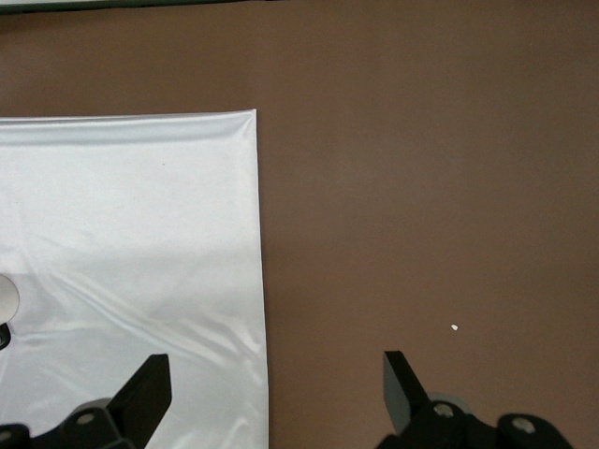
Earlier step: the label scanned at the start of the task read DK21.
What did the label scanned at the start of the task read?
DK21
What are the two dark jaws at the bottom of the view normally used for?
Gripping and picking up objects
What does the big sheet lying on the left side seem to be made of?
It seems to be made of a smooth, slightly shiny fabric.
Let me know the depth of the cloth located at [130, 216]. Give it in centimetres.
57.0 cm
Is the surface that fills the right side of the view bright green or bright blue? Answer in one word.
Brown
